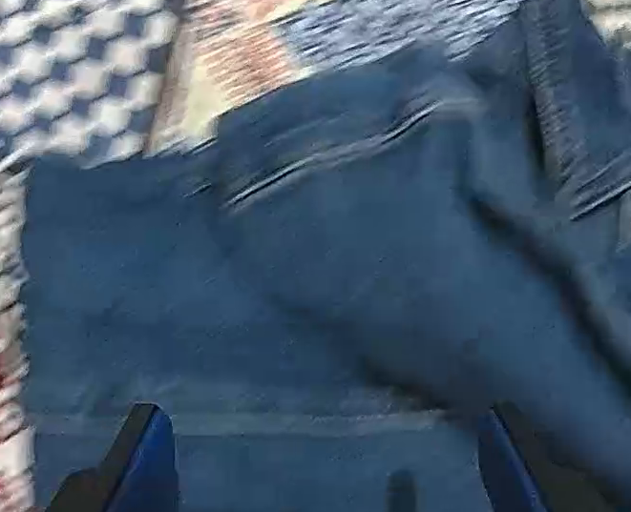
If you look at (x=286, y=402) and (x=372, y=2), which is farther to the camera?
(x=372, y=2)

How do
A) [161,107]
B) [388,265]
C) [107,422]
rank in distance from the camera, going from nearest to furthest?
[107,422] < [388,265] < [161,107]

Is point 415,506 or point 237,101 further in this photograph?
point 237,101

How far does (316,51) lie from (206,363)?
0.157 meters

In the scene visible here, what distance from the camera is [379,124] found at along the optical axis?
21.7 cm

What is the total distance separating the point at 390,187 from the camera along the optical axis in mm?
210

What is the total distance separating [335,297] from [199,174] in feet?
0.214

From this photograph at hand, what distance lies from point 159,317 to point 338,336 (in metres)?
0.058

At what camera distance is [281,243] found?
198 mm

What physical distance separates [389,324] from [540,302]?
0.197ft

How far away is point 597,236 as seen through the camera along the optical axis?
8.76 inches

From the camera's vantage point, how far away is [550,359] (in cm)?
19.8

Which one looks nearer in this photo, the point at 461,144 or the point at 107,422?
the point at 107,422

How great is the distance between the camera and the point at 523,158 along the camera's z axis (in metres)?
0.223

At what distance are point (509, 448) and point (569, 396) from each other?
115mm

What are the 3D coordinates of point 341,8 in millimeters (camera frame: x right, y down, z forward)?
(12, -120, 267)

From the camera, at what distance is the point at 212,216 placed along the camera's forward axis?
0.199 metres

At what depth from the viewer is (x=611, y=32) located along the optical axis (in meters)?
0.282

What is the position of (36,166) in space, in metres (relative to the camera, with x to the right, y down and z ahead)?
(-0.103, -0.034, 0.199)

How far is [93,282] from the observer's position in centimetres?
18.3

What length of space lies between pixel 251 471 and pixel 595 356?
0.132 meters

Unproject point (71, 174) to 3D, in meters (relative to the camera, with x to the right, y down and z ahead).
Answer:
(-0.089, -0.030, 0.199)

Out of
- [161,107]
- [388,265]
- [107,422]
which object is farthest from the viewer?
[161,107]
